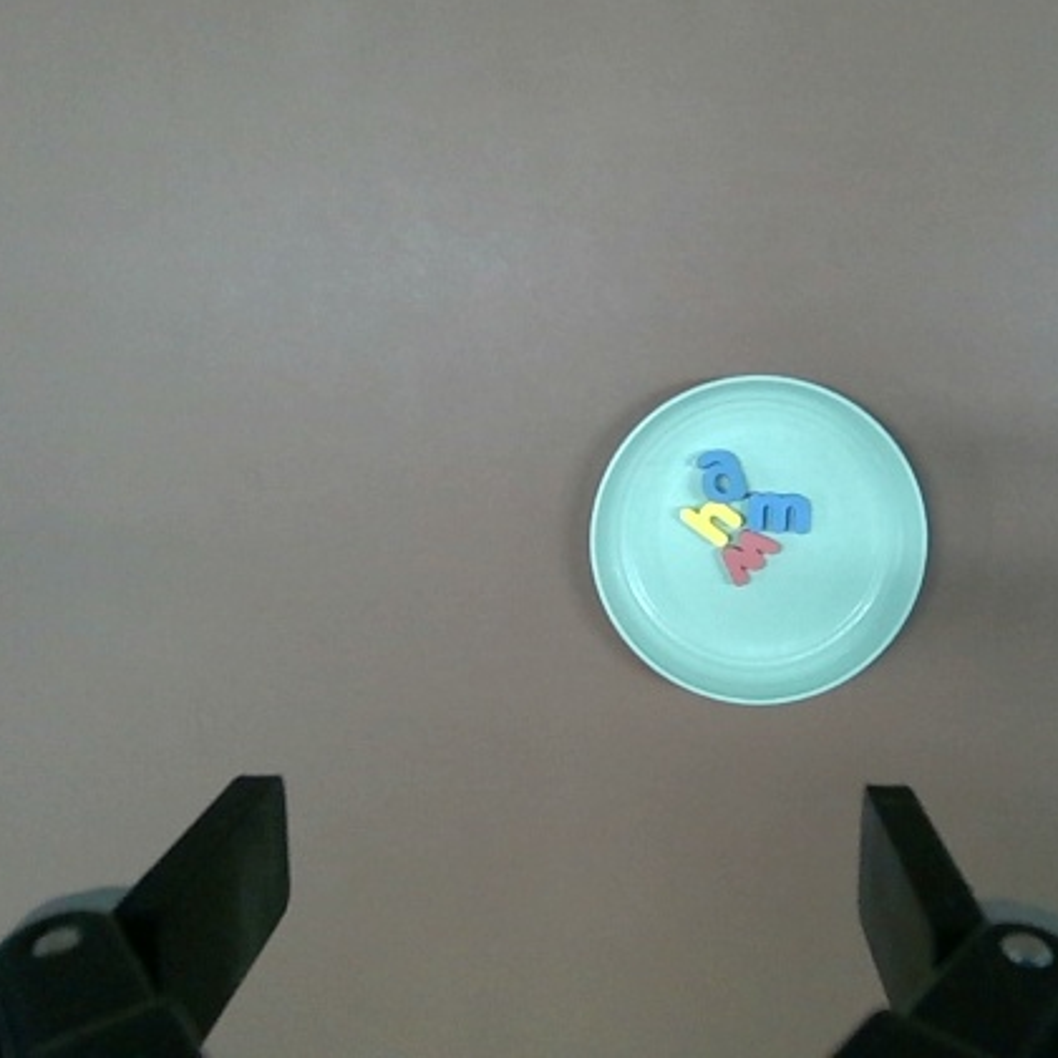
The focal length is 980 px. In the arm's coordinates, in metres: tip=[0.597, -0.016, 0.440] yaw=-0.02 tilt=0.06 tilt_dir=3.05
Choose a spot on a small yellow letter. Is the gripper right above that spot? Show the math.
Small yellow letter: pixel (709, 527)
Where the gripper would land: (663, 503)
Error right in the image ≈ 0.027 m
Error up in the image ≈ -0.014 m
Image right, in the arm's axes = (cos(yaw), sin(yaw)) = (cos(-0.02), sin(-0.02)) = (1.000, -0.020)
Image up, in the arm's axes = (-sin(yaw), cos(yaw)) = (0.020, 1.000)
Move = error right × image right + error up × image up = 0.027 × (1.000, -0.020) + (-0.014) × (0.020, 1.000) = (0.027, -0.015) m
New position = tip + move = (0.597, -0.016) + (0.027, -0.015) = (0.624, -0.031) m
Length of the move = √(0.027² + (-0.015)²) = 0.031 m
Lined up (within 0.02 m)? 0.031 ≥ 0.02, so no
